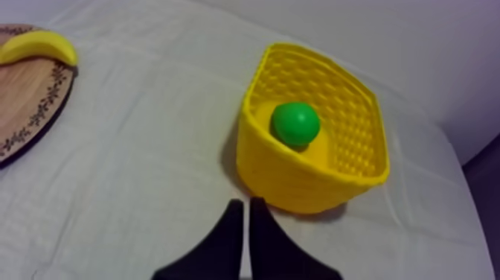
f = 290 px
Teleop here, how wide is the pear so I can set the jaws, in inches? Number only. 2.4
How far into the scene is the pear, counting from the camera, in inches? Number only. 14.3
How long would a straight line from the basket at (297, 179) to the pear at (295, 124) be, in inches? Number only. 4.4
